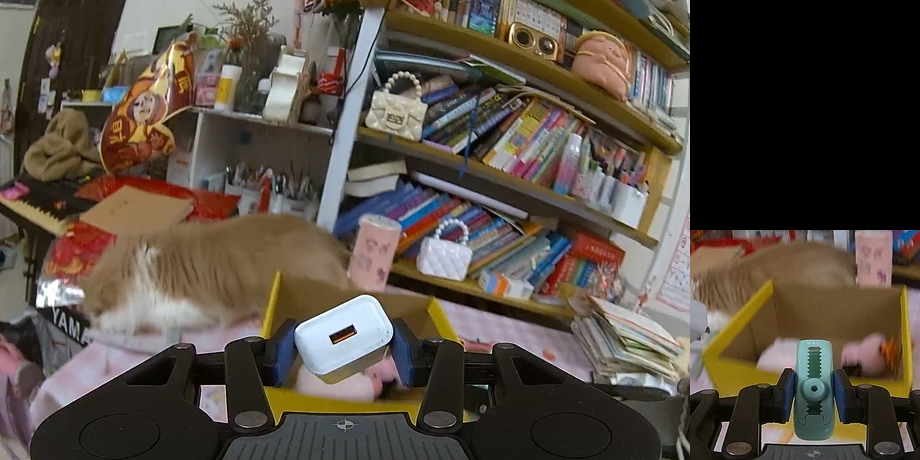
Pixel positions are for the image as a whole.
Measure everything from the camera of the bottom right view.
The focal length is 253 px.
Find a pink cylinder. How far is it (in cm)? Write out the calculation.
Position in the image: (874, 256)
Opposite edges: (855, 256), (892, 256)
Apparent size = 892 − 855 = 37 px
Actual size ≈ 8.5 cm
Distance = focal length × actual size ÷ apparent size = 253 × 8.5 ÷ 37 = 58.1 cm
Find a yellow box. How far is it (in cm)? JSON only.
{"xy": [906, 334], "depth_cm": 28.9}
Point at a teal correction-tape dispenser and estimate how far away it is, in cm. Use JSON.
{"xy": [814, 391], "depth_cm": 11.9}
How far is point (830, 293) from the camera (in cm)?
42.7
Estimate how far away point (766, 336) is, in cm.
45.0
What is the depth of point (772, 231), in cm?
96.1
